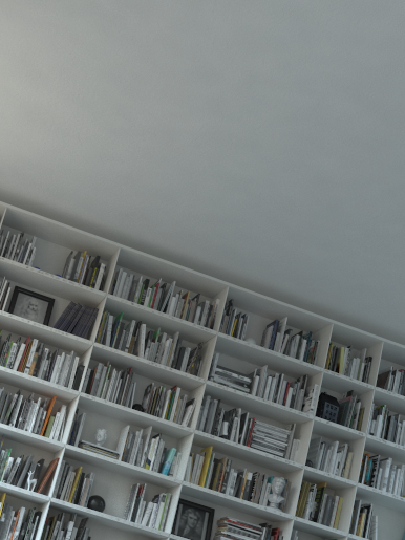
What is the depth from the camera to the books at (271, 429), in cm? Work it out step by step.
Edge pixels: (253, 426), (290, 430)
Physical size across the line of sight: about 26.3 cm
Size in the image = sqrt((290 - 253)^2 + (430 - 426)^2) = 37 px
Focal length: about 930 px
Depth = focal length * physical size / size in the image = 930 * 26.3 / 37 = 661.1 cm
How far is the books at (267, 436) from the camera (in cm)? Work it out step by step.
Edge pixels: (251, 437), (287, 434)
Physical size across the line of sight: about 26.7 cm
Size in the image = sqrt((287 - 251)^2 + (437 - 434)^2) = 36 px
Depth = focal length * physical size / size in the image = 930 * 26.7 / 36 = 689.8 cm
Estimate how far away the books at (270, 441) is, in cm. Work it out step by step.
Edge pixels: (250, 442), (287, 443)
Physical size across the line of sight: about 26.8 cm
Size in the image = sqrt((287 - 250)^2 + (443 - 442)^2) = 37 px
Depth = focal length * physical size / size in the image = 930 * 26.8 / 37 = 673.6 cm
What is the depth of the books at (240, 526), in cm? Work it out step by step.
Edge pixels: (216, 521), (263, 529)
Physical size across the line of sight: about 32.9 cm
Size in the image = sqrt((263 - 216)^2 + (529 - 521)^2) = 48 px
Depth = focal length * physical size / size in the image = 930 * 32.9 / 48 = 637.4 cm
